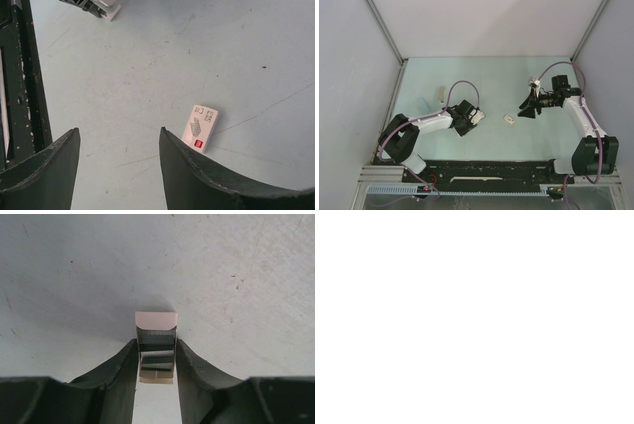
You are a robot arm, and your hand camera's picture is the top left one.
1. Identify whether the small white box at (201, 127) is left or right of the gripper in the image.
Right
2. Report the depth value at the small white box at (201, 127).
0.294 m
